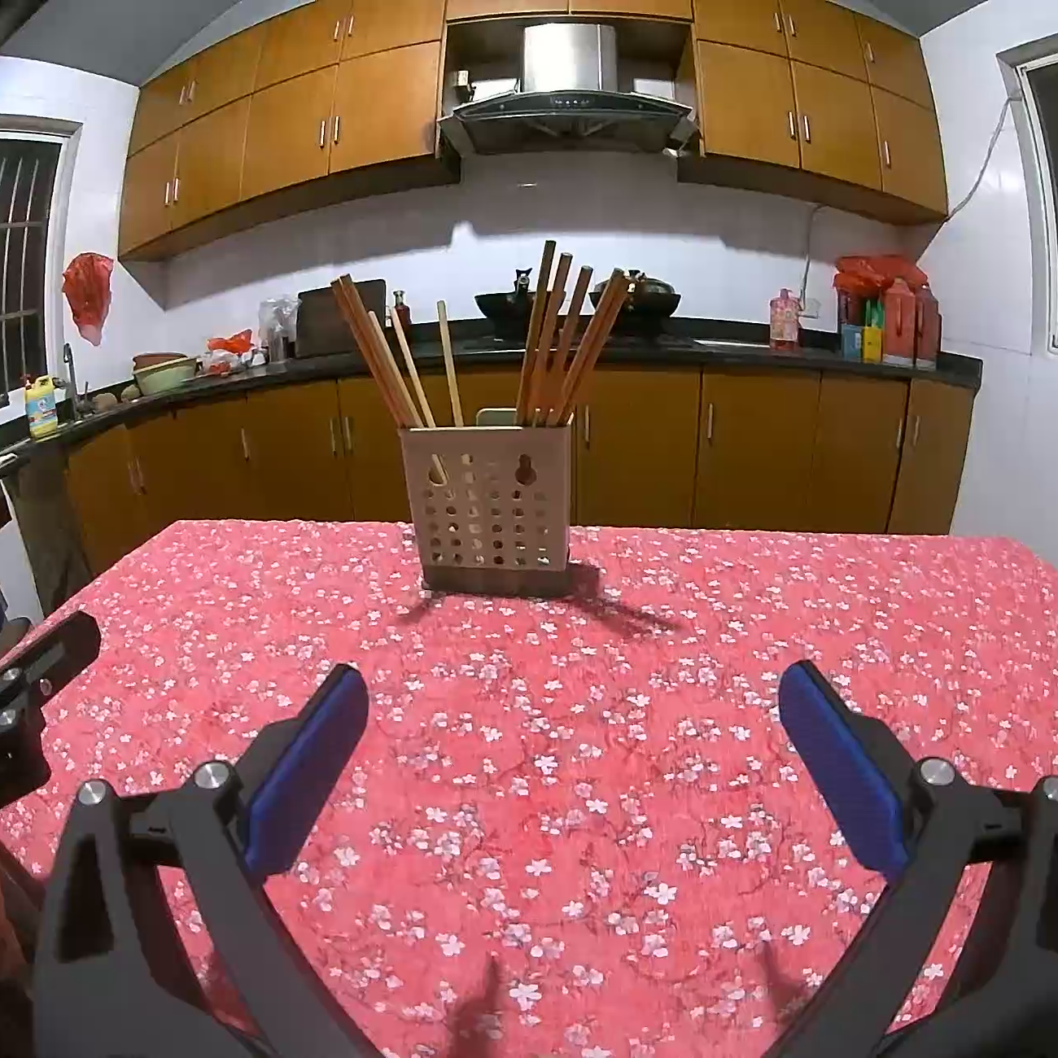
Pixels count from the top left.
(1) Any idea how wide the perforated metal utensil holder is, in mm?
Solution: Probably around 131 mm.
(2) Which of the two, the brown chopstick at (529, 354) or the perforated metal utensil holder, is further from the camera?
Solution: That's the perforated metal utensil holder.
